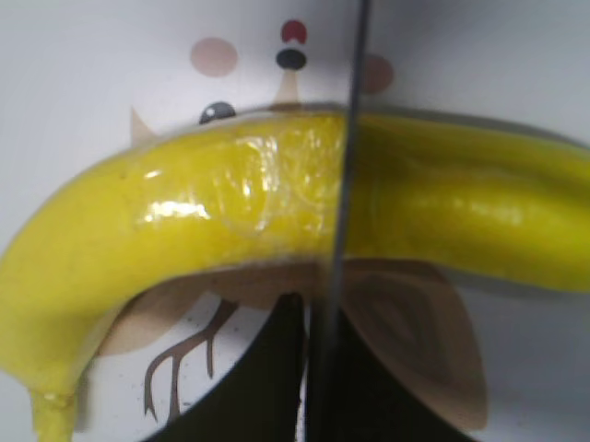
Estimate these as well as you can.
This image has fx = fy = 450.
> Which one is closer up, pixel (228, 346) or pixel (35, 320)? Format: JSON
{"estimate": "pixel (35, 320)"}
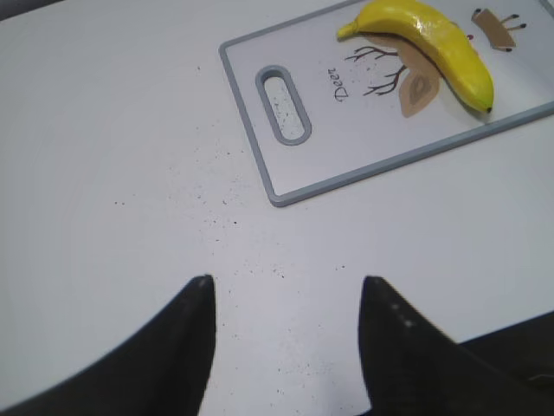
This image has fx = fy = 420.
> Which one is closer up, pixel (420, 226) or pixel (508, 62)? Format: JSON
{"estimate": "pixel (420, 226)"}
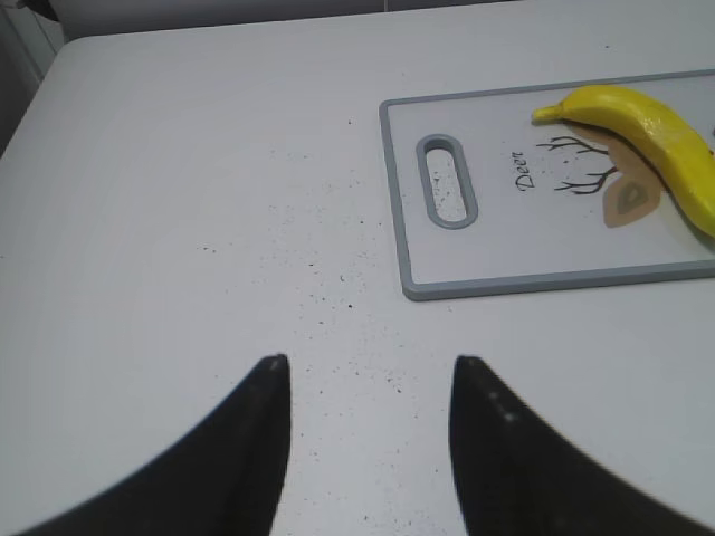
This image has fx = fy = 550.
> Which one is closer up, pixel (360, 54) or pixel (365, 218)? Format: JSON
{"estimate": "pixel (365, 218)"}
